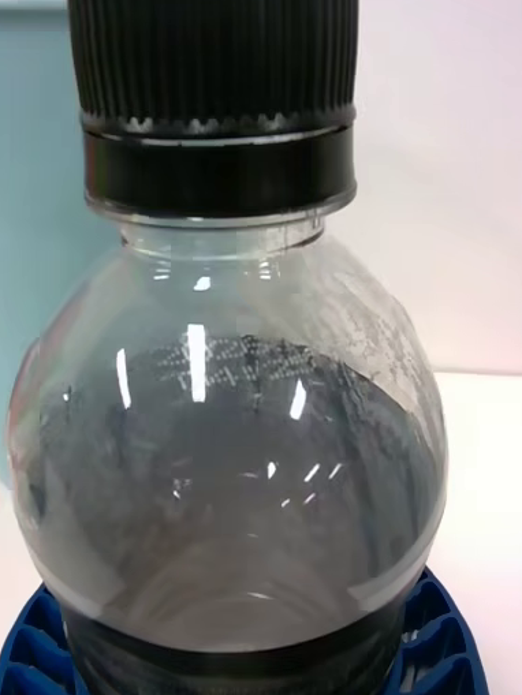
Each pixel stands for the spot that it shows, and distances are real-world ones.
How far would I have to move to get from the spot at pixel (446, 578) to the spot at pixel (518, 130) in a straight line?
It comes to 254 mm.
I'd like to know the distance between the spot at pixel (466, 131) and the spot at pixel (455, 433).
It comes to 182 mm.
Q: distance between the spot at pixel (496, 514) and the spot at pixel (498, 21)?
Somewhere around 259 mm.
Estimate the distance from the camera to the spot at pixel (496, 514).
Around 285 mm.
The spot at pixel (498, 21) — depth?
298 mm or so.
